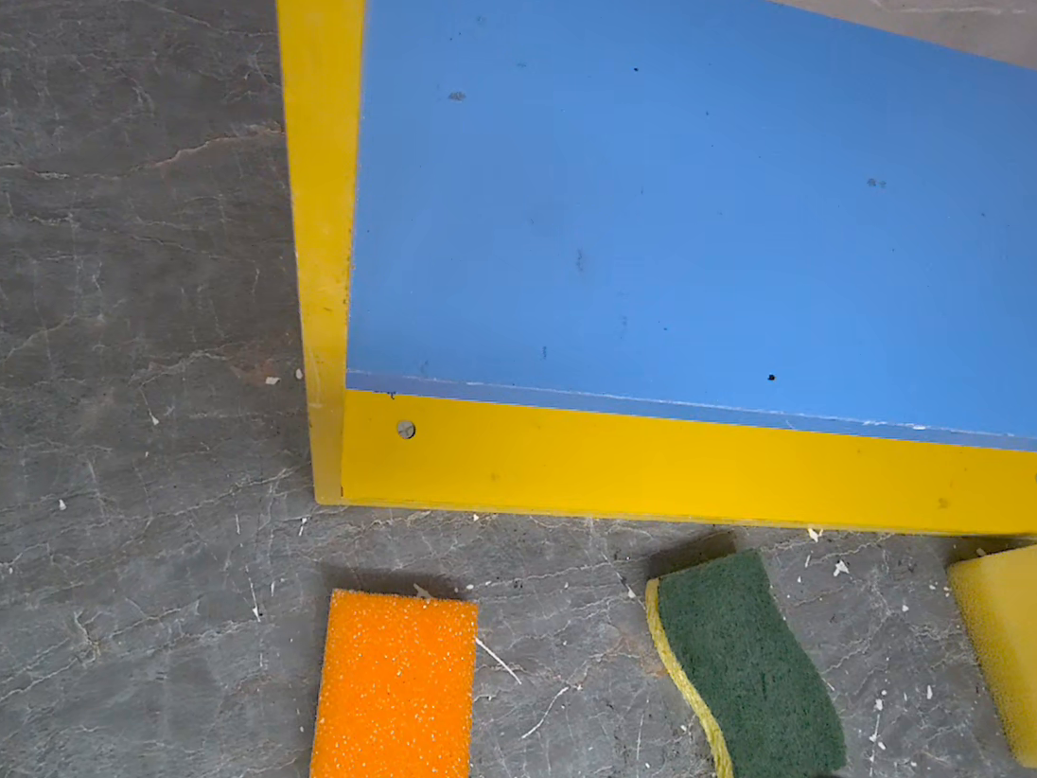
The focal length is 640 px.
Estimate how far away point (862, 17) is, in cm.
47.7
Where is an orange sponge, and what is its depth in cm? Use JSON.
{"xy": [395, 705], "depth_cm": 28.2}
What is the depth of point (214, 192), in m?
0.362
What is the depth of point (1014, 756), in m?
0.367
